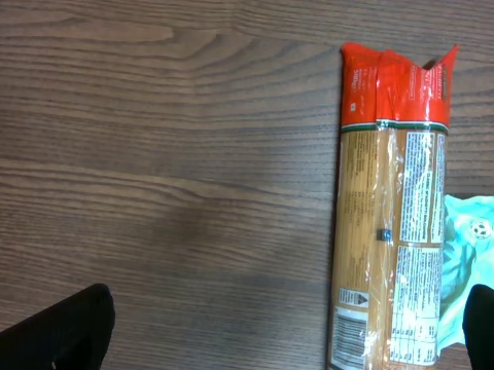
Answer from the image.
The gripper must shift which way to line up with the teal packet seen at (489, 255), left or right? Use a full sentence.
To line up with the teal packet seen at (489, 255), the gripper must shift right.
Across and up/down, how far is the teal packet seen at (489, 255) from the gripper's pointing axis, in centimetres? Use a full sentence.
Aligning the claw with the teal packet seen at (489, 255) in the gripper frame takes 15.0 centimeters right and 8.0 centimeters down.
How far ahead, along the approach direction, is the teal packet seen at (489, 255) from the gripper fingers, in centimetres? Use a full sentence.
The teal packet seen at (489, 255) lies ahead of the gripper tips, along the gripper axis, by 12.5 centimeters.
